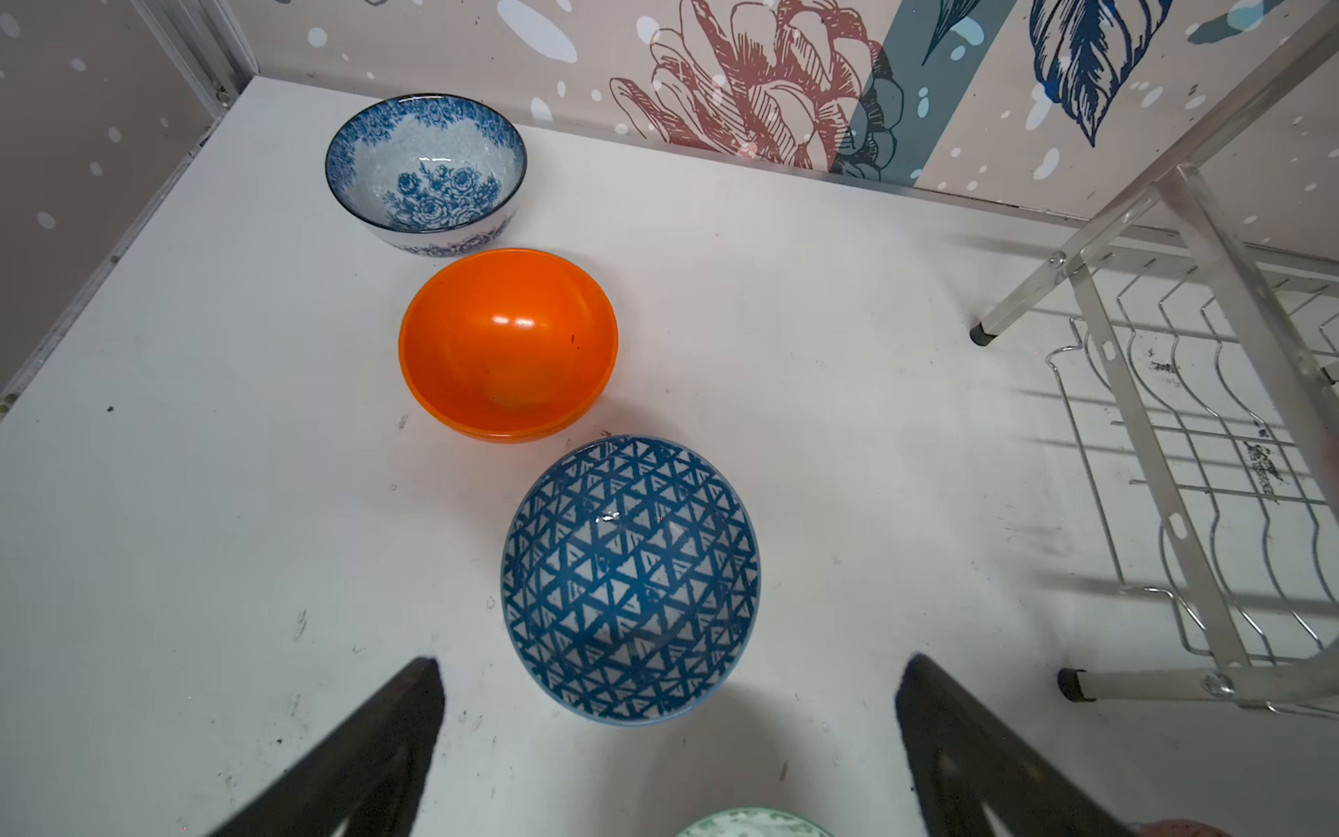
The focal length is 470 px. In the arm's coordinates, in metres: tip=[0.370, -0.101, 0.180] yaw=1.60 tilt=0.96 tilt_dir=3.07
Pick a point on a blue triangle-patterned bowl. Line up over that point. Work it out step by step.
Blue triangle-patterned bowl: pixel (630, 580)
Spot straight below the gripper: (619, 677)
Error right in the picture ≈ 0.005 m
Error up in the picture ≈ 0.043 m
Picture right, in the arm's axes = (cos(yaw), sin(yaw)) = (cos(1.60), sin(1.60)) = (-0.029, 1.000)
Picture up, in the arm's axes = (-sin(yaw), cos(yaw)) = (-1.000, -0.029)
Move = error right × picture right + error up × picture up = 0.005 × (-0.029, 1.000) + 0.043 × (-1.000, -0.029) = (-0.043, 0.004) m
Target = tip + move = (0.370, -0.101) + (-0.043, 0.004) = (0.327, -0.097) m
Distance to move = √((-0.043)² + 0.004²) = 0.043 m
Lined up already (within 0.02 m)? 0.043 ≥ 0.02, so no
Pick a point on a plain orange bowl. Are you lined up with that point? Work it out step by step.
Plain orange bowl: pixel (507, 344)
Spot straight below the gripper: (619, 677)
Error right in the picture ≈ -0.076 m
Error up in the picture ≈ 0.169 m
Picture right, in the arm's axes = (cos(yaw), sin(yaw)) = (cos(1.60), sin(1.60)) = (-0.029, 1.000)
Picture up, in the arm's axes = (-sin(yaw), cos(yaw)) = (-1.000, -0.029)
Move = error right × picture right + error up × picture up = -0.076 × (-0.029, 1.000) + 0.169 × (-1.000, -0.029) = (-0.167, -0.081) m
Target = tip + move = (0.370, -0.101) + (-0.167, -0.081) = (0.203, -0.182) m
Distance to move = √((-0.167)² + (-0.081)²) = 0.186 m
Lined up (within 0.02 m)? 0.186 ≥ 0.02, so no
